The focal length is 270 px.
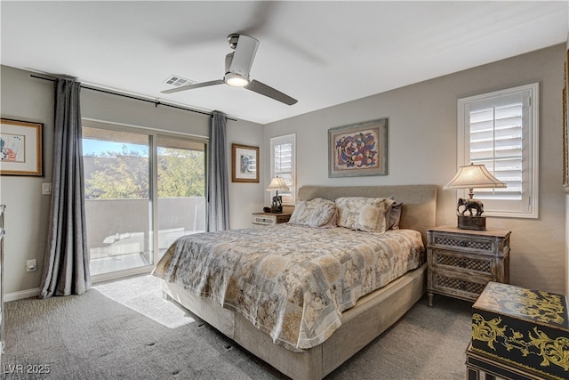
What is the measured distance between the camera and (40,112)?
3.21 m

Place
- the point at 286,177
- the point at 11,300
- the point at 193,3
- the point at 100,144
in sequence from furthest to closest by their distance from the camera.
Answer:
the point at 286,177, the point at 100,144, the point at 11,300, the point at 193,3

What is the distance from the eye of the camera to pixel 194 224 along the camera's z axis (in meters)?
4.63

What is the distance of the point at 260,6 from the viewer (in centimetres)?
203

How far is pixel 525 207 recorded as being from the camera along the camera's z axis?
8.88ft

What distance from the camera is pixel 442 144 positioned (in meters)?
3.27

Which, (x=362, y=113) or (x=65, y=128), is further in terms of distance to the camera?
(x=362, y=113)

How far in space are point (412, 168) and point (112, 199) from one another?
413 cm

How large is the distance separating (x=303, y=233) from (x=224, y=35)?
2069mm

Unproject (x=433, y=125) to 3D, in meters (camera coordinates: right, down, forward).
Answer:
(1.85, -0.81, 3.35)

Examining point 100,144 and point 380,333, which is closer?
point 380,333

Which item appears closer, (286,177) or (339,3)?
(339,3)

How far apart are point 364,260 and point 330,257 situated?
0.39m

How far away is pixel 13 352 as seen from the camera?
2.02 metres

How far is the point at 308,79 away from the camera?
3375 mm

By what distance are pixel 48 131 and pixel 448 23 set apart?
4.38 metres

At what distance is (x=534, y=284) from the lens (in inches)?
105

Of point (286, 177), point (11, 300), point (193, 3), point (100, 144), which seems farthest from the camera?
point (286, 177)

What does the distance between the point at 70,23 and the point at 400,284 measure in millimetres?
3636

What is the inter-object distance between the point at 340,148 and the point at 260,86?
2.07 meters

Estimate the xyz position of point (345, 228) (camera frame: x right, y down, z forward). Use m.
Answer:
(0.75, 0.47, 3.33)

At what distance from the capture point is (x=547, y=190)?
2.61 m

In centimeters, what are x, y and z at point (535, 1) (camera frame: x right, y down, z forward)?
(186, -140, 200)
